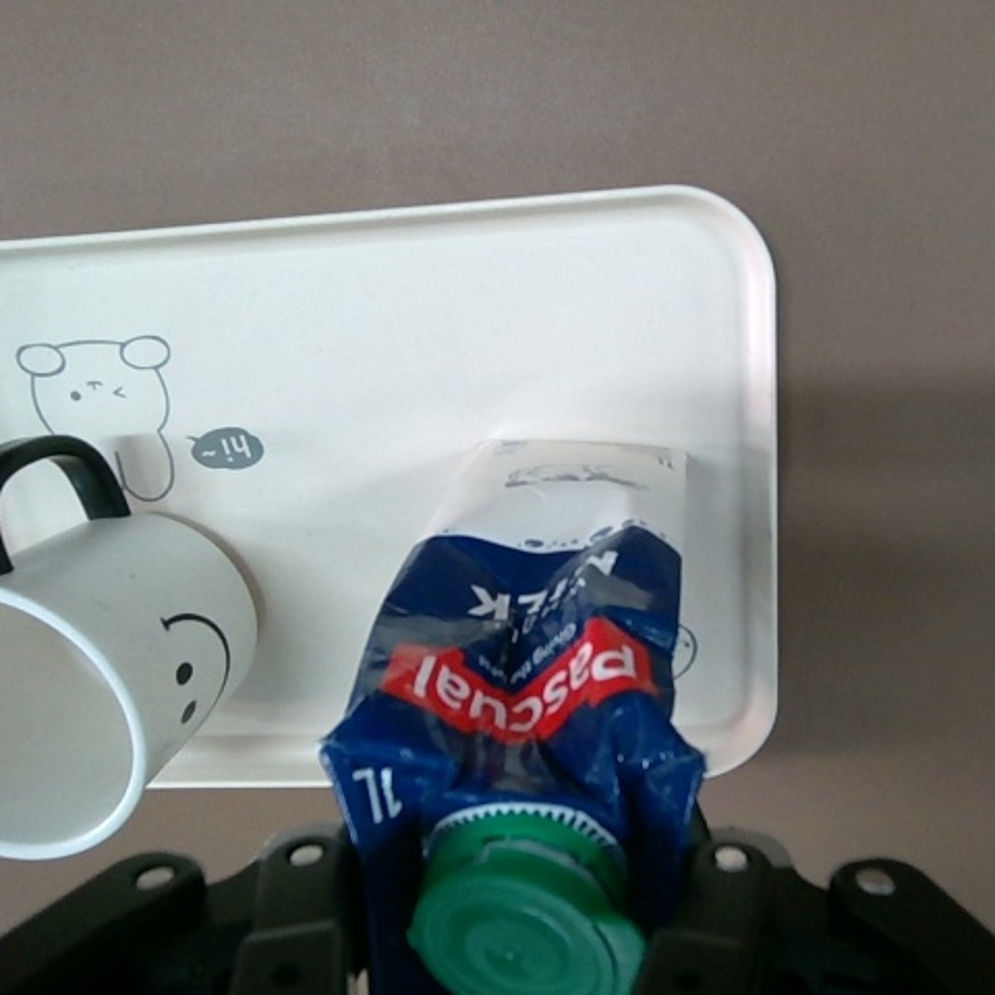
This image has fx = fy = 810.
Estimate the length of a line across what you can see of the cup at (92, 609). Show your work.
Physical span ≈ 13.1 cm
Endpoints: (92, 446), (92, 844)
Span in pixels = 844 - 446 = 398 px
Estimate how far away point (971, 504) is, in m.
0.287
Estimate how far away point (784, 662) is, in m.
0.309
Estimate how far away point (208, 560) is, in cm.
29.2
